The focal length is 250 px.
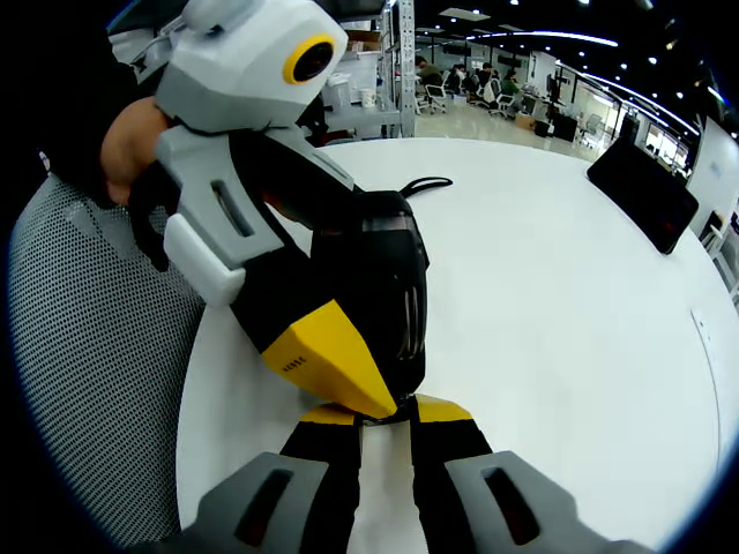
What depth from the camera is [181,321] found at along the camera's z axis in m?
0.161

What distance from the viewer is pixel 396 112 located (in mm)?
732

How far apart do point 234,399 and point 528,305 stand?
0.211 meters

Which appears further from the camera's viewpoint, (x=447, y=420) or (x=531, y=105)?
(x=531, y=105)

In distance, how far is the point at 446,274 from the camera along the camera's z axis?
17.9 cm

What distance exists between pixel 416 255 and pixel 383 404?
54 mm

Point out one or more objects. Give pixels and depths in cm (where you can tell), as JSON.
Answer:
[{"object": "mesh chair", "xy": [94, 382]}, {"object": "tape measure", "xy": [375, 290], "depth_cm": 8.4}]

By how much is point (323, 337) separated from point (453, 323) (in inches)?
4.15

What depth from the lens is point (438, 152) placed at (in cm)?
33.8

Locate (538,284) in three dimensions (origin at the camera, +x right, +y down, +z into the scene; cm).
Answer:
(12.7, 0.1, 16.7)

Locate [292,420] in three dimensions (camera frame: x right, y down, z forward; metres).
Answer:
(-0.049, 0.078, 0.116)

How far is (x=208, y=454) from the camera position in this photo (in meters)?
0.096

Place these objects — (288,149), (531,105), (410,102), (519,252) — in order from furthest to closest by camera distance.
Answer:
1. (531,105)
2. (410,102)
3. (519,252)
4. (288,149)

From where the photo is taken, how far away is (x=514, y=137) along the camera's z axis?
2.662m

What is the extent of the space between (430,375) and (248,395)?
0.367 ft

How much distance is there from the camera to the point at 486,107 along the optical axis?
3472mm

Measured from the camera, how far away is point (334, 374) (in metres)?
0.070

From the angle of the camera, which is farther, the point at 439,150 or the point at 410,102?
the point at 410,102
